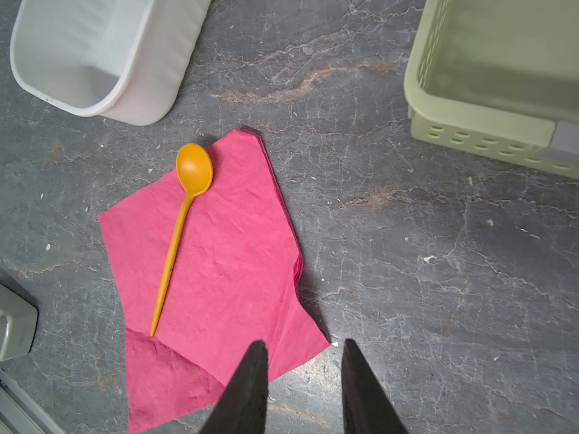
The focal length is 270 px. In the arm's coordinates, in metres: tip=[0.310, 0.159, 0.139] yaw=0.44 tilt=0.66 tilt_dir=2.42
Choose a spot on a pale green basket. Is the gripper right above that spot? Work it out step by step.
Pale green basket: pixel (540, 50)
Spot straight below the gripper: (348, 293)
Offset right in the image: about 0.138 m
Offset up in the image: about 0.158 m
Image right, in the arm's axes = (cos(yaw), sin(yaw)) = (cos(0.44), sin(0.44)) = (0.905, 0.426)
Image up, in the arm's axes = (-sin(yaw), cos(yaw)) = (-0.426, 0.905)
Move = offset right * image right + offset up * image up = 0.138 * (0.905, 0.426) + 0.158 * (-0.426, 0.905) = (0.058, 0.202) m
New position = tip + move = (0.310, 0.159) + (0.058, 0.202) = (0.368, 0.361) m
Distance to move = sqrt(0.058^2 + 0.202^2) = 0.210 m
Lined up (within 0.02 m)? 0.210 >= 0.02, so no
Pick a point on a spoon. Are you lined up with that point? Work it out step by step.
Spoon: pixel (194, 165)
Spot straight below the gripper: (348, 293)
Offset right in the image: about -0.133 m
Offset up in the image: about 0.102 m
Image right, in the arm's axes = (cos(yaw), sin(yaw)) = (cos(0.44), sin(0.44)) = (0.905, 0.426)
Image up, in the arm's axes = (-sin(yaw), cos(yaw)) = (-0.426, 0.905)
Move = offset right * image right + offset up * image up = -0.133 * (0.905, 0.426) + 0.102 * (-0.426, 0.905) = (-0.164, 0.036) m
New position = tip + move = (0.310, 0.159) + (-0.164, 0.036) = (0.146, 0.195) m
Distance to move = sqrt((-0.164)^2 + 0.036^2) = 0.168 m
Lined up (within 0.02 m)? 0.168 >= 0.02, so no
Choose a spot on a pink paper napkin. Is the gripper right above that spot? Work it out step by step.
Pink paper napkin: pixel (233, 303)
Spot straight below the gripper: (348, 293)
Offset right in the image: about -0.100 m
Offset up in the image: about -0.011 m
Image right, in the arm's axes = (cos(yaw), sin(yaw)) = (cos(0.44), sin(0.44)) = (0.905, 0.426)
Image up, in the arm's axes = (-sin(yaw), cos(yaw)) = (-0.426, 0.905)
Move = offset right * image right + offset up * image up = -0.100 * (0.905, 0.426) + (-0.011) * (-0.426, 0.905) = (-0.086, -0.053) m
New position = tip + move = (0.310, 0.159) + (-0.086, -0.053) = (0.224, 0.106) m
Distance to move = sqrt((-0.086)^2 + (-0.053)^2) = 0.101 m
Lined up (within 0.02 m)? 0.101 >= 0.02, so no
